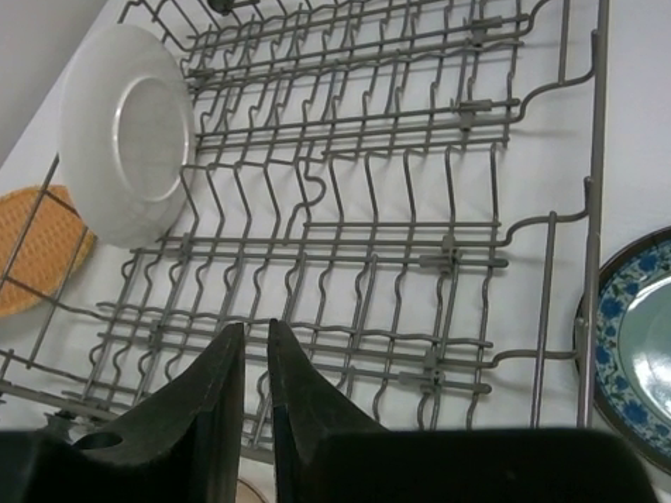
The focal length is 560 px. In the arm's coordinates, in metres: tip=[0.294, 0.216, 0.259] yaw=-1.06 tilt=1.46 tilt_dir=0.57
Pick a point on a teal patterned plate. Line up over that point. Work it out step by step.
Teal patterned plate: at (668, 350)
Where the gripper would land: (443, 486)
Gap right in the picture: about 0.132 m
Gap up in the picture: about 0.056 m
Picture right, in the arm's axes = (cos(yaw), sin(yaw)) = (cos(-1.06), sin(-1.06)) = (0.489, -0.872)
Picture up, in the arm's axes = (-sin(yaw), cos(yaw)) = (0.872, 0.489)
Move = gap right * picture right + gap up * picture up = 0.132 * (0.489, -0.872) + 0.056 * (0.872, 0.489) = (0.113, -0.088) m
Goal = tip + move = (0.294, 0.216) + (0.113, -0.088) = (0.407, 0.128) m
Distance to move = sqrt(0.113^2 + (-0.088)^2) = 0.143 m
Already lined up (within 0.02 m)? 0.143 >= 0.02, so no
